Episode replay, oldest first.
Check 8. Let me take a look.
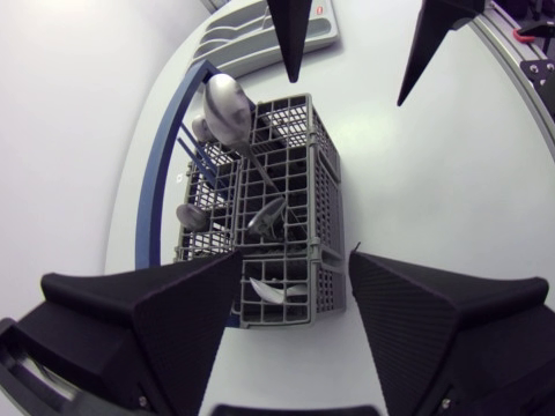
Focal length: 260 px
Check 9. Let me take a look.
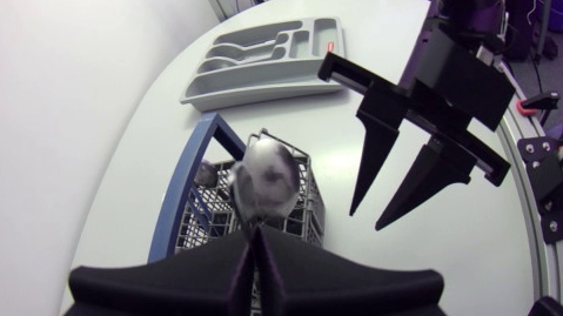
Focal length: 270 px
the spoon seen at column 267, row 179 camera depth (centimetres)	18.3
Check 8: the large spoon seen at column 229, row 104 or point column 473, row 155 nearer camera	large spoon seen at column 229, row 104
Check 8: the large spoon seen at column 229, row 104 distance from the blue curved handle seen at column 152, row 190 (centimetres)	8.9
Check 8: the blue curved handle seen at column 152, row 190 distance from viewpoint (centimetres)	14.6
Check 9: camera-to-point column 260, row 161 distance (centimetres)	18.4
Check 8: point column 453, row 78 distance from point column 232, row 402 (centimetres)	57.6
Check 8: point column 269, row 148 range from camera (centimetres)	25.1
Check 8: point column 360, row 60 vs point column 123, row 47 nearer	point column 360, row 60
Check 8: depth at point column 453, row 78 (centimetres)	29.1
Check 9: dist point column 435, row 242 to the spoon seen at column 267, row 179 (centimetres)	25.6
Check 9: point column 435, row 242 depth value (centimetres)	29.2
